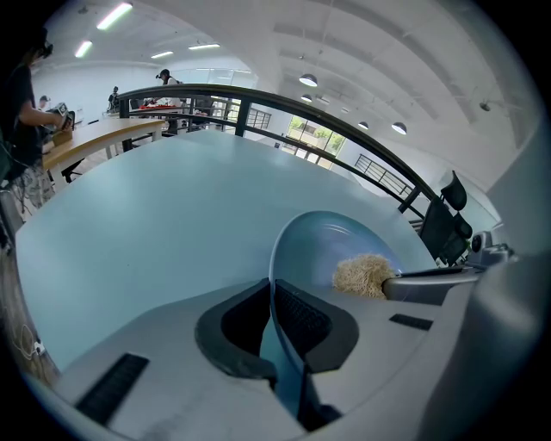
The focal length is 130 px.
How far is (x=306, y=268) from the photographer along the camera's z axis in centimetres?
14.7

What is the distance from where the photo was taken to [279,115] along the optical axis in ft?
17.00

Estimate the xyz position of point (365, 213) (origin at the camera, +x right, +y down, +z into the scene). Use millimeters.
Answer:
(290, -5, 352)

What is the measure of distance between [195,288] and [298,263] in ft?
0.37

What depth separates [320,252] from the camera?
0.551ft

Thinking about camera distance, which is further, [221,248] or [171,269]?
[221,248]

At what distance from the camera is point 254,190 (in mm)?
247

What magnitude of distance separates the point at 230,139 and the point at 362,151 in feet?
22.11

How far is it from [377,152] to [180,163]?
0.99 m

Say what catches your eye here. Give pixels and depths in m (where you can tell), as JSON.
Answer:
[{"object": "sponge", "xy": [364, 274], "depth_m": 0.122}, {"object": "distant wooden bench", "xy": [95, 133]}]

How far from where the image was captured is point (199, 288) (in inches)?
3.93

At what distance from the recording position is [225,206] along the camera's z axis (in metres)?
0.19

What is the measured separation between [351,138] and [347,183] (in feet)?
1.14

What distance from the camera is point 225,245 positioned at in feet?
0.47

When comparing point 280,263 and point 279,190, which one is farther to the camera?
point 279,190

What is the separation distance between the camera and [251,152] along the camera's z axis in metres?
0.43

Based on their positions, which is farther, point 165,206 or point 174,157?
point 174,157

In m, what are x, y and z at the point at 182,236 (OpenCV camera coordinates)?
(-0.106, 0.025, 0.131)
